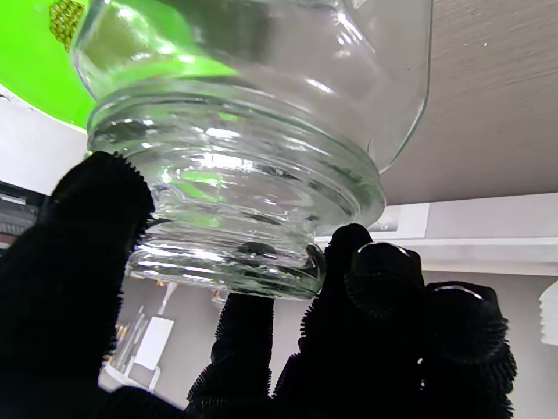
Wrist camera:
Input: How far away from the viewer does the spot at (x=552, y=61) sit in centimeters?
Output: 20 centimetres
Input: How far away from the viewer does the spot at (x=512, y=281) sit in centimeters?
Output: 33 centimetres
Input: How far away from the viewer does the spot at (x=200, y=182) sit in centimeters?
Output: 10 centimetres
